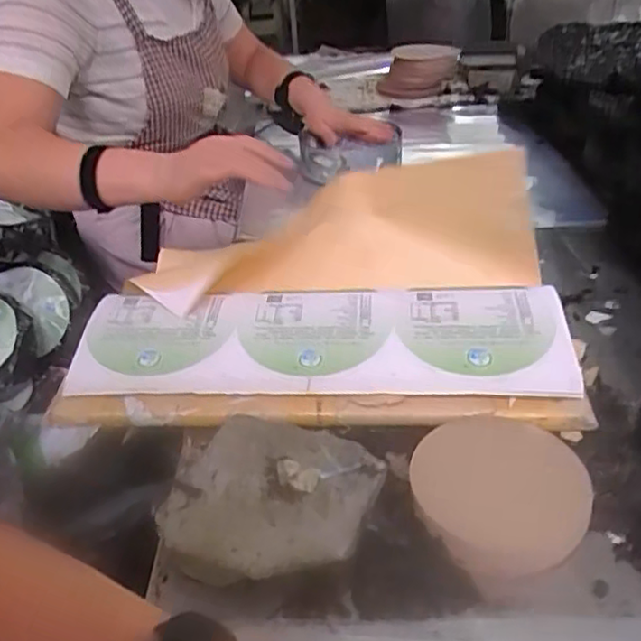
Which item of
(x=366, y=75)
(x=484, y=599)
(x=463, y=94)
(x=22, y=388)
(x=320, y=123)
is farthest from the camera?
(x=366, y=75)

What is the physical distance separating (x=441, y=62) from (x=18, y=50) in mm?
835

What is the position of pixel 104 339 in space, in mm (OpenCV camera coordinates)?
(-219, 19, 653)

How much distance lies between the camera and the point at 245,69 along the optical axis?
1244 millimetres

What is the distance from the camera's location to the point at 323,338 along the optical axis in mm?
634

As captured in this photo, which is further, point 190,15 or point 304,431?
point 190,15

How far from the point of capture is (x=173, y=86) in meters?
0.97

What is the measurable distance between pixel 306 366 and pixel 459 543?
0.21m

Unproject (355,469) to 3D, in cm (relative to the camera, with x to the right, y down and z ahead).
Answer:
(2.8, 11.9, 51.6)

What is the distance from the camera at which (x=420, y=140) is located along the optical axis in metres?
1.21

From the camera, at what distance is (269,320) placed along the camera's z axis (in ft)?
2.15

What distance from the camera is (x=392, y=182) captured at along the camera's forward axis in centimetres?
72.1

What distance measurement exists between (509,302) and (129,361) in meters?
0.38

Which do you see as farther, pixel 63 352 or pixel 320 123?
pixel 320 123

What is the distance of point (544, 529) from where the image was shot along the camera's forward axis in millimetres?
485

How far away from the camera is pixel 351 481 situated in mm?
507

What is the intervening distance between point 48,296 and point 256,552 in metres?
0.69

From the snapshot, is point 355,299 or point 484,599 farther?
point 355,299

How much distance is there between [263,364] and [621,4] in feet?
3.59

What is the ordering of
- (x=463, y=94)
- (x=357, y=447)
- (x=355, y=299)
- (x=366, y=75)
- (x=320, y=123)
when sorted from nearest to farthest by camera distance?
(x=357, y=447)
(x=355, y=299)
(x=320, y=123)
(x=463, y=94)
(x=366, y=75)

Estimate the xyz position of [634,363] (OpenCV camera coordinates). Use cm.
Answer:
(31.7, 4.3, 65.0)

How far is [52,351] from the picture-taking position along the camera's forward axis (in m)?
1.00

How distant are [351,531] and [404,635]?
7.7 centimetres
